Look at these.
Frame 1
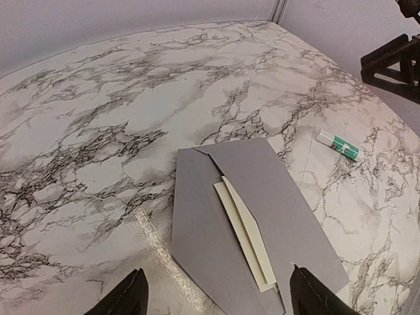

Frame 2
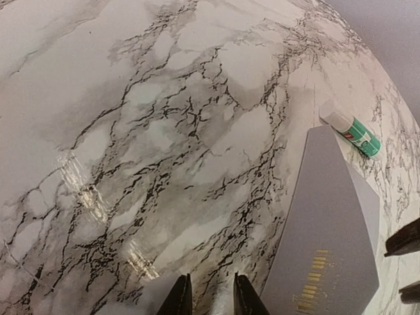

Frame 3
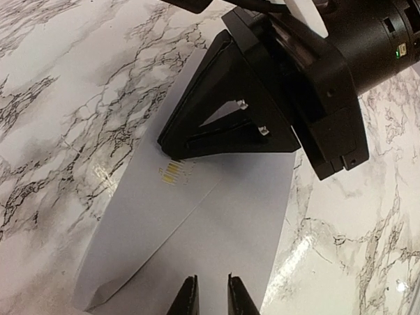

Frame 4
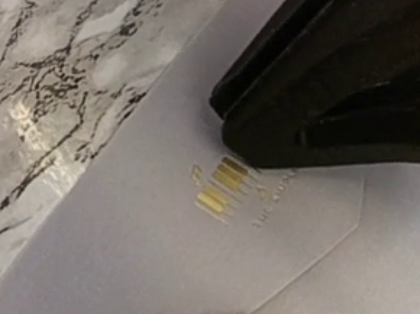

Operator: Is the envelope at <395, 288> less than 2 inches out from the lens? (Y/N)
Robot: N
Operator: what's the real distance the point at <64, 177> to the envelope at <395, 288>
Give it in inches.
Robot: 3.3 inches
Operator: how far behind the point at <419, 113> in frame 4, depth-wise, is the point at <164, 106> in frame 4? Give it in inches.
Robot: 1.1 inches
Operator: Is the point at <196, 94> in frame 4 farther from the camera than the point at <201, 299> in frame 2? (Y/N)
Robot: Y
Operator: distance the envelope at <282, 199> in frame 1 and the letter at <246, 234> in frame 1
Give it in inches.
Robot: 2.7 inches
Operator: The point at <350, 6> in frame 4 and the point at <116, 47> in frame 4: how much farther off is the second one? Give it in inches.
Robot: 1.9 inches
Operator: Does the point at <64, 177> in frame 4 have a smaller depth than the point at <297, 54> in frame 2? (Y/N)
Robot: Y
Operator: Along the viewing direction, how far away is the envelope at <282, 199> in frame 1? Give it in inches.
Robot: 10.2 inches
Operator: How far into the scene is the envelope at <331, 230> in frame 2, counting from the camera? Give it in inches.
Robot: 4.3 inches
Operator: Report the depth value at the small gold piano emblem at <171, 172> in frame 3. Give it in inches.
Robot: 5.9 inches
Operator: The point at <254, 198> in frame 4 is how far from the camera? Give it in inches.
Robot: 4.5 inches
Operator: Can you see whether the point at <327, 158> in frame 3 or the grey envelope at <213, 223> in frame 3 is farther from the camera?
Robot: The grey envelope at <213, 223> in frame 3
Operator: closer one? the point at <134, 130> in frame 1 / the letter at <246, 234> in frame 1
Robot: The letter at <246, 234> in frame 1
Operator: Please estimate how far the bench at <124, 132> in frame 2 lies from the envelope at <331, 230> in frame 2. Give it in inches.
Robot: 4.7 inches
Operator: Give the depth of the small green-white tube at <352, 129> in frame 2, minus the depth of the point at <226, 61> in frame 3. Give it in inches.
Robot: 3.1 inches
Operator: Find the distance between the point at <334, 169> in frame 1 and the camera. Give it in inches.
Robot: 11.9 inches
